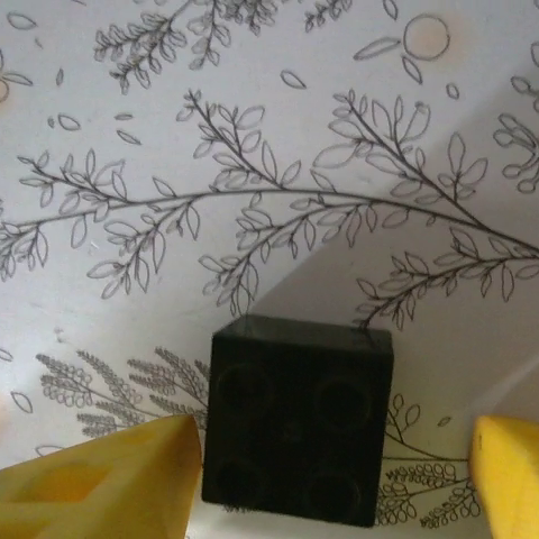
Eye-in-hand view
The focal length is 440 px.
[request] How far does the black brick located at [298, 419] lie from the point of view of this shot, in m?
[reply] 0.08 m.
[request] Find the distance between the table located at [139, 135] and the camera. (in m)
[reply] 0.09 m.
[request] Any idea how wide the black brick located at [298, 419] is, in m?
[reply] 0.03 m.
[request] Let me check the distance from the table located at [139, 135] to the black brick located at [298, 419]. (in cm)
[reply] 7 cm.
